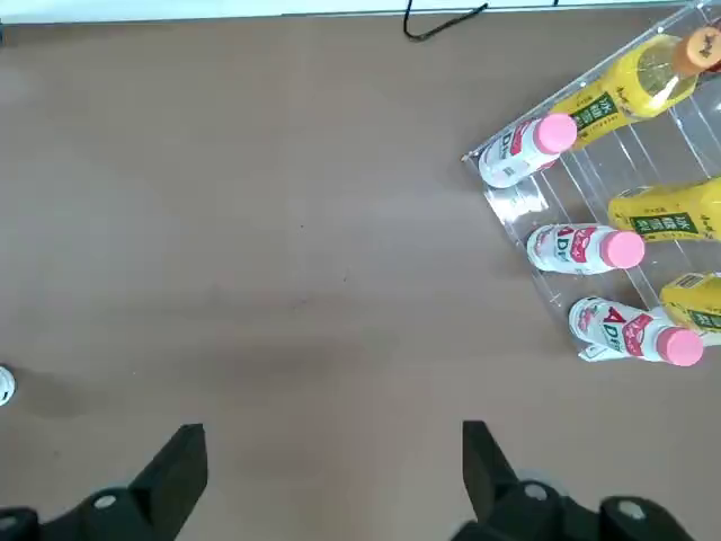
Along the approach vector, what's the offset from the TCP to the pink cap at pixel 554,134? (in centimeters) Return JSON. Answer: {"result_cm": 30.3}
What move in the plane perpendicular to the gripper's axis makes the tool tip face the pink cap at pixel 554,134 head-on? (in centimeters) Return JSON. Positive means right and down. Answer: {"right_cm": 20.2, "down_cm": -16.0}
